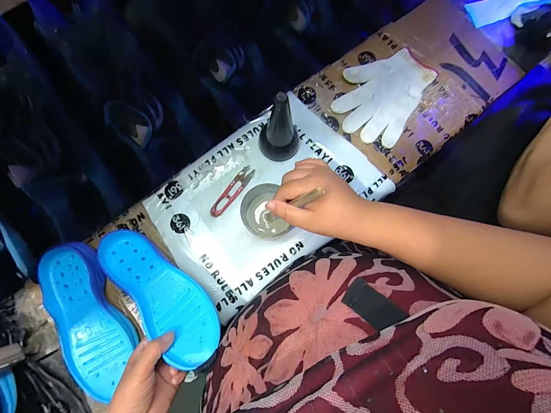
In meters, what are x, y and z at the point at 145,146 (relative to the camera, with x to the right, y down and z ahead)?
(-0.237, -0.109, 0.485)

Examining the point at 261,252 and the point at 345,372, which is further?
the point at 261,252

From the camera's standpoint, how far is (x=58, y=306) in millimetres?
393

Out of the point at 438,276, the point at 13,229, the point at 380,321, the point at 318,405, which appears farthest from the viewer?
the point at 13,229

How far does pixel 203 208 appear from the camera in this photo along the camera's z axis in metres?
0.447

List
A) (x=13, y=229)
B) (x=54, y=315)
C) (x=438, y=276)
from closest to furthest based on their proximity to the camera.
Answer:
(x=438, y=276), (x=54, y=315), (x=13, y=229)

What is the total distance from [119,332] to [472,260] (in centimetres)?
47.2

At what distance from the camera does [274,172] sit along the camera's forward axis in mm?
466

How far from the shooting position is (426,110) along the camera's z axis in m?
0.490

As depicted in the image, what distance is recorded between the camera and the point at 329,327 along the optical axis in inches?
9.86

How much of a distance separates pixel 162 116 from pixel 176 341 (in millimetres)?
388

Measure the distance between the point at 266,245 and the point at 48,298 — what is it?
1.076 ft

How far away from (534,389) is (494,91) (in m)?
0.569

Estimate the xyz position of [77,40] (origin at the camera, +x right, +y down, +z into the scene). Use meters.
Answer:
(-0.419, -0.352, 0.564)

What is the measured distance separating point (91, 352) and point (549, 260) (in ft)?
1.867

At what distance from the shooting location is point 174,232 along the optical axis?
1.435 ft

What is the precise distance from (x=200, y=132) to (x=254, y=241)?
25.1 cm

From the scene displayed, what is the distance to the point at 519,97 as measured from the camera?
26.65 inches

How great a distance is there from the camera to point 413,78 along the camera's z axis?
0.495 metres

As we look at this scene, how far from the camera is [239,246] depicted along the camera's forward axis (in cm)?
43.8

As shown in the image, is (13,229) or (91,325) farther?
(13,229)

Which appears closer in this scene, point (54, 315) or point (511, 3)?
point (54, 315)

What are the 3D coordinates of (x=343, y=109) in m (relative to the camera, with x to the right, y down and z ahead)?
(0.124, -0.177, 0.482)
